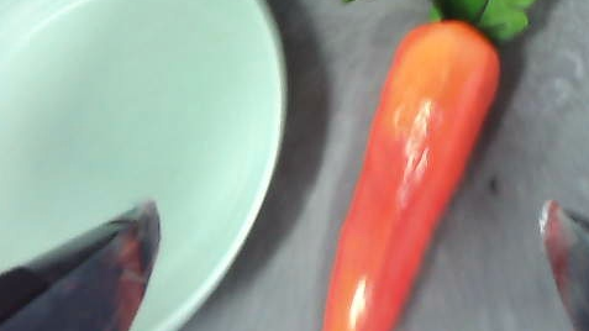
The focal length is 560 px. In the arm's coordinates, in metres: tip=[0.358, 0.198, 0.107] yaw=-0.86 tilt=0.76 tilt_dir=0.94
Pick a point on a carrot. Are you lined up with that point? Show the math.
Carrot: at (414, 185)
Where the gripper would land, going straight down: (394, 251)
Gap right in the picture ≈ 0.008 m
Gap up in the picture ≈ 0.022 m
Picture right, in the arm's axes = (cos(yaw), sin(yaw)) = (cos(-0.86), sin(-0.86)) = (0.652, -0.758)
Picture up, in the arm's axes = (-sin(yaw), cos(yaw)) = (0.758, 0.652)
Move = gap right × picture right + gap up × picture up = 0.008 × (0.652, -0.758) + 0.022 × (0.758, 0.652) = (0.022, 0.008) m
Target = tip + move = (0.358, 0.198) + (0.022, 0.008) = (0.380, 0.206) m
Length of the move = √(0.022² + 0.008²) = 0.023 m
Lined up (within 0.02 m)? 0.023 ≥ 0.02, so no
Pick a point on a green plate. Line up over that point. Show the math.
Green plate: at (99, 124)
Where the gripper would land, going straight down: (394, 251)
Gap right in the picture ≈ -0.144 m
Gap up in the picture ≈ 0.063 m
Picture right, in the arm's axes = (cos(yaw), sin(yaw)) = (cos(-0.86), sin(-0.86)) = (0.652, -0.758)
Picture up, in the arm's axes = (-sin(yaw), cos(yaw)) = (0.758, 0.652)
Move = gap right × picture right + gap up × picture up = -0.144 × (0.652, -0.758) + 0.063 × (0.758, 0.652) = (-0.046, 0.150) m
Target = tip + move = (0.358, 0.198) + (-0.046, 0.150) = (0.312, 0.348) m
Length of the move = √((-0.046)² + 0.150²) = 0.157 m
Lined up before the move (within 0.02 m)? 0.157 ≥ 0.02, so no
